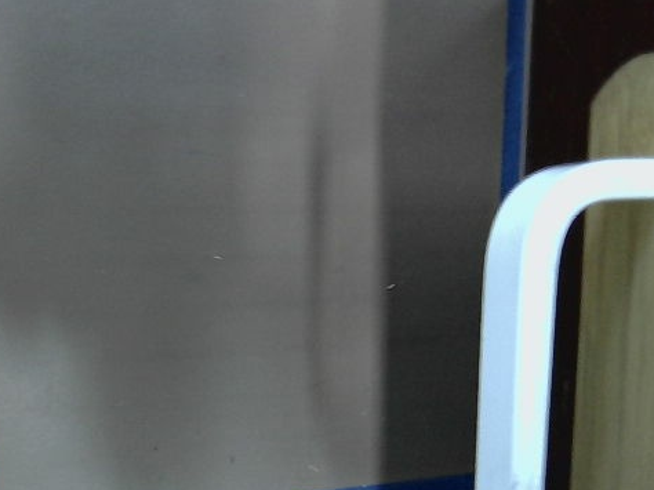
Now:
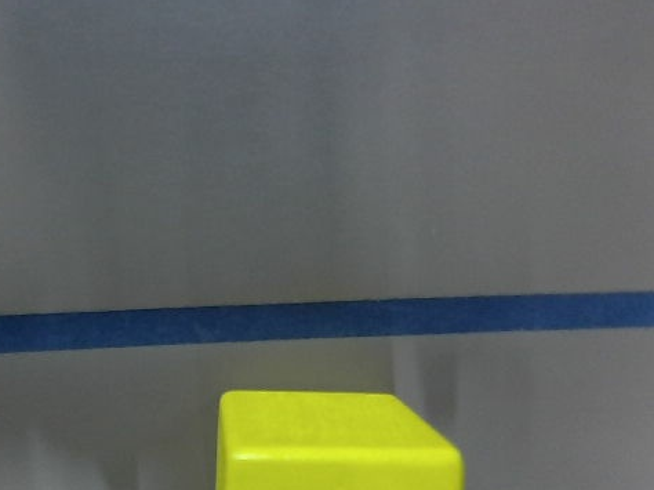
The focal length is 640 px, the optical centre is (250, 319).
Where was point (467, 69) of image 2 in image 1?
out of view
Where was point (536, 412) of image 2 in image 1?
out of view
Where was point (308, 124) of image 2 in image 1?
out of view
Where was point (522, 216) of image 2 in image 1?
out of view
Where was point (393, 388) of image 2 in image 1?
out of view
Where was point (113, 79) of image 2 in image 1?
out of view
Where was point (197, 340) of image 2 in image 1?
out of view
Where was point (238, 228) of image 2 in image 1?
out of view
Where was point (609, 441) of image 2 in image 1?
out of view
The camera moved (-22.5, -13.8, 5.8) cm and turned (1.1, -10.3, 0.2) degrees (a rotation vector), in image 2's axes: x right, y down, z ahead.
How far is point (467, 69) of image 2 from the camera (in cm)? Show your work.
Match in image 1: out of view, so can't triangulate
Depth ≈ 16.9 cm
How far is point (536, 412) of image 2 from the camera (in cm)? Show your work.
Match in image 1: out of view, so can't triangulate
Depth ≈ 18.1 cm
